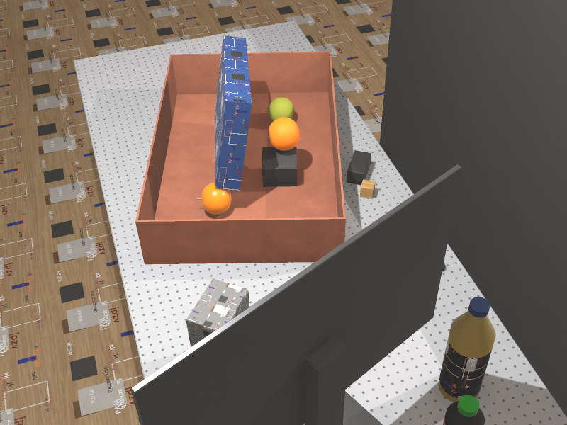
What is the direct line distance between the box at (232,113) and the bottle at (467,352)?
Answer:
0.63 m
Is the bottle at (467,352) farther from the camera than the box at (232,113), or is it the other way around?
Answer:
the box
depth from camera for the block at (358,167)
Answer:
1.64 m
Report the depth value at pixel (229,209).
Answer:
1.59 m
